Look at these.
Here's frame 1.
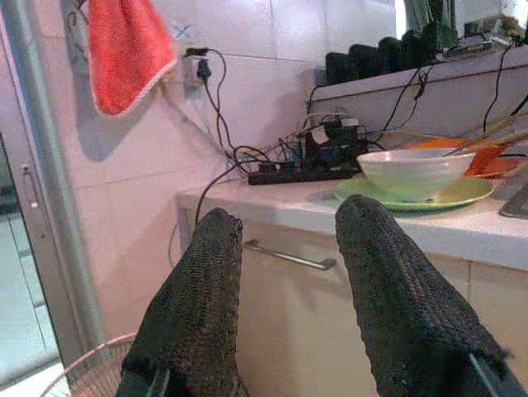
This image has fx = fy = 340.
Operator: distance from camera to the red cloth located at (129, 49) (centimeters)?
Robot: About 59.6 cm from the camera.
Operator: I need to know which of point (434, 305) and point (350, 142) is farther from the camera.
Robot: Point (350, 142) is farther.
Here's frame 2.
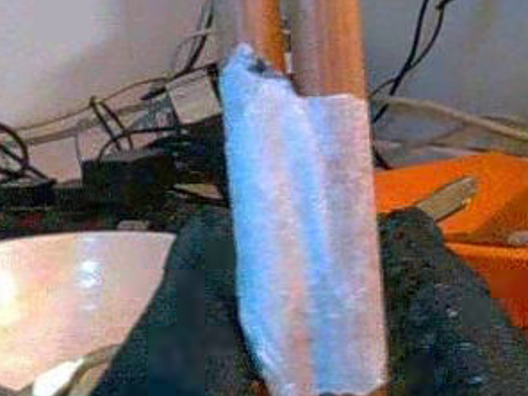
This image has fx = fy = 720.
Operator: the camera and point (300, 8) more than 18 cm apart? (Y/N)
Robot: N
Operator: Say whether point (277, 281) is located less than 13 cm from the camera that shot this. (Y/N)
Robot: Y
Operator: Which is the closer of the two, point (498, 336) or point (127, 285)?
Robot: I'd say point (498, 336).
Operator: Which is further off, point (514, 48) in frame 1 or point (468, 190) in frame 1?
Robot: I'd go with point (514, 48) in frame 1.
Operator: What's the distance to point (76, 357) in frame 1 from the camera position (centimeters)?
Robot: It's 76.5 cm away.
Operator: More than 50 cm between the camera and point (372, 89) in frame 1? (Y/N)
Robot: Y
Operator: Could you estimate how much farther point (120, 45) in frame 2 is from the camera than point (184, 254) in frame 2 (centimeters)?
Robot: Something like 68.2 cm.
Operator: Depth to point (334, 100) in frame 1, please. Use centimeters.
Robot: 104.1 cm from the camera.
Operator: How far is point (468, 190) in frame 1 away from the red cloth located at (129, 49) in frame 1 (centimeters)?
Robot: Estimated: 60.7 cm.
